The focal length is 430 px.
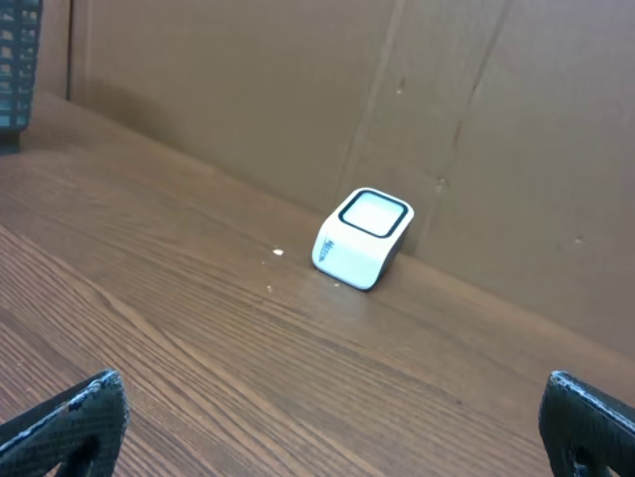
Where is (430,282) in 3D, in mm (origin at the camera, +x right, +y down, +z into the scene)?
(157, 61, 591)

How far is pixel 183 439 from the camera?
0.289m

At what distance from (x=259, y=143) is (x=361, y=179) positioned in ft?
0.660

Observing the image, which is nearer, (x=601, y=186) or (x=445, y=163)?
(x=601, y=186)

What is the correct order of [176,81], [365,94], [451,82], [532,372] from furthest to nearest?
[176,81] > [365,94] > [451,82] > [532,372]

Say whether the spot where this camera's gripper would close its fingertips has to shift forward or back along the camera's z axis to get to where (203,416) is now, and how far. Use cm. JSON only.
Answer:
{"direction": "forward", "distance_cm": 21.4}

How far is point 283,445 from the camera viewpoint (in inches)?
11.93

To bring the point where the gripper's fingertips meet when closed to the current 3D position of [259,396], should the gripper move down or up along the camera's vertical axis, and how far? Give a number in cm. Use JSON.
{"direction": "down", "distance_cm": 8.9}

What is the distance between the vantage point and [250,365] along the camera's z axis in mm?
366

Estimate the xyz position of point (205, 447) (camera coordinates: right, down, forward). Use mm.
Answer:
(-74, 139, 288)

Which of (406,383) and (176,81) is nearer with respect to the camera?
(406,383)

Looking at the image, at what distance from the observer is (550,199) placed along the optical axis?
545mm

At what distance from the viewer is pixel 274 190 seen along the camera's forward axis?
2.484 ft

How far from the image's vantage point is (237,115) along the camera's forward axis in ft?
2.492

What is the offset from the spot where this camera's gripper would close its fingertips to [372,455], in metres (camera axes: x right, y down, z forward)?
(0.038, 0.124, 0.218)

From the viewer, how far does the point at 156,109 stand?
0.853 metres

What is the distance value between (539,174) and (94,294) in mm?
531

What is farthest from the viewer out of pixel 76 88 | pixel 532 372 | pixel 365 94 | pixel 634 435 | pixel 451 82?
pixel 76 88

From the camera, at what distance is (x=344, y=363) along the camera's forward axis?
396 mm

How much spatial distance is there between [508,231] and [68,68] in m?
0.971

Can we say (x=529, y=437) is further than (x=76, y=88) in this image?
No

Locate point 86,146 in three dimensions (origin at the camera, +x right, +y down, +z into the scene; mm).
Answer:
(-391, -156, 735)

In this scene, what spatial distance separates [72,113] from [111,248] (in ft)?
1.859

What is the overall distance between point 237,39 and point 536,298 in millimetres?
622

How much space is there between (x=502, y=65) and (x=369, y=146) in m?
0.209

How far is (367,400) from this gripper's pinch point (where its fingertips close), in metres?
0.288

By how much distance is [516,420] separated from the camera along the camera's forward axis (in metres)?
0.381
